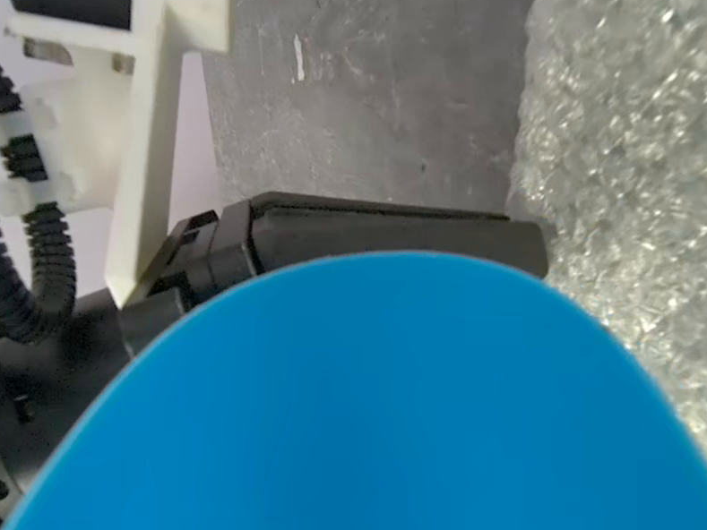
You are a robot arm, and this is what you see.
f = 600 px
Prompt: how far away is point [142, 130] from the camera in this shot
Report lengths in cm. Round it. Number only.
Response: 14

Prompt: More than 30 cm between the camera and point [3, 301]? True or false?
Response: false

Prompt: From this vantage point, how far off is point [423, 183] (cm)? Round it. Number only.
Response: 23

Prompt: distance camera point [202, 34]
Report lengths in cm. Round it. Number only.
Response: 14

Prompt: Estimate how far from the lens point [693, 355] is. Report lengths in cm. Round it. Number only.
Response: 14

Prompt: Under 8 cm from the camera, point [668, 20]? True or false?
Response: false

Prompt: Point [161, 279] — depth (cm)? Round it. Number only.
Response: 15

